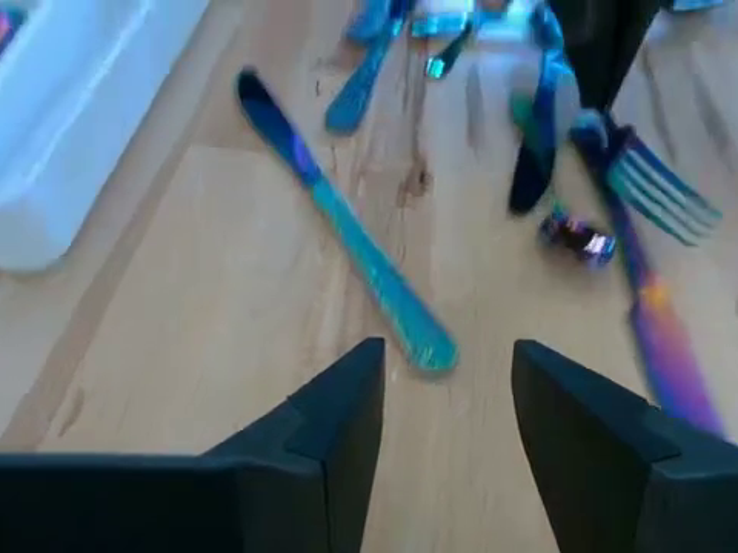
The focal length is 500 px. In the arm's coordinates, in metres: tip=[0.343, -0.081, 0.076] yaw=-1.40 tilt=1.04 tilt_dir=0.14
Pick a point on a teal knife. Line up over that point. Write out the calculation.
Teal knife: at (345, 231)
Where the gripper would land: (414, 481)
Gap right in the image: about -0.030 m
Gap up in the image: about 0.109 m
Image right, in the arm's axes = (cos(yaw), sin(yaw)) = (cos(-1.40), sin(-1.40)) = (0.170, -0.985)
Image up, in the arm's axes = (-sin(yaw), cos(yaw)) = (0.985, 0.170)
Move = gap right * image right + gap up * image up = -0.030 * (0.170, -0.985) + 0.109 * (0.985, 0.170) = (0.102, 0.048) m
New position = tip + move = (0.343, -0.081) + (0.102, 0.048) = (0.445, -0.033) m
Length of the move = sqrt(0.102^2 + 0.048^2) = 0.113 m
Already lined up (within 0.02 m)? 0.113 >= 0.02, so no
